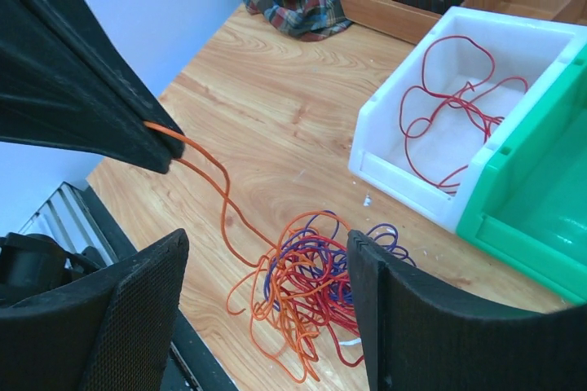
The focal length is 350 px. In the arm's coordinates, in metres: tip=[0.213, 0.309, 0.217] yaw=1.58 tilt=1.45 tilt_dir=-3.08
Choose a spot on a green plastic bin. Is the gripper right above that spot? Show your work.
Green plastic bin: at (545, 217)
Where the gripper would land: (375, 331)
Offset right in the picture: about 0.153 m
Offset up in the picture: about 0.075 m
Picture right, in the arm's axes = (cos(yaw), sin(yaw)) = (cos(1.58), sin(1.58)) = (-0.009, 1.000)
Picture up, in the arm's axes = (-sin(yaw), cos(yaw)) = (-1.000, -0.009)
Move = offset right * picture right + offset up * picture up = 0.153 * (-0.009, 1.000) + 0.075 * (-1.000, -0.009) = (-0.076, 0.152) m
New position = tip + move = (0.213, 0.309) + (-0.076, 0.152) = (0.137, 0.461) m
Distance to move = sqrt((-0.076)^2 + 0.152^2) = 0.170 m
Lined up (within 0.02 m)? 0.170 >= 0.02, so no
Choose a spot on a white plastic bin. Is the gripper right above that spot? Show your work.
White plastic bin: at (533, 46)
Where the gripper would land: (375, 331)
Offset right in the picture: about 0.181 m
Offset up in the picture: about 0.202 m
Picture right, in the arm's axes = (cos(yaw), sin(yaw)) = (cos(1.58), sin(1.58)) = (-0.009, 1.000)
Picture up, in the arm's axes = (-sin(yaw), cos(yaw)) = (-1.000, -0.009)
Move = offset right * picture right + offset up * picture up = 0.181 * (-0.009, 1.000) + 0.202 * (-1.000, -0.009) = (-0.204, 0.179) m
New position = tip + move = (0.213, 0.309) + (-0.204, 0.179) = (0.009, 0.488) m
Distance to move = sqrt((-0.204)^2 + 0.179^2) = 0.271 m
Lined up (within 0.02 m)? 0.271 >= 0.02, so no
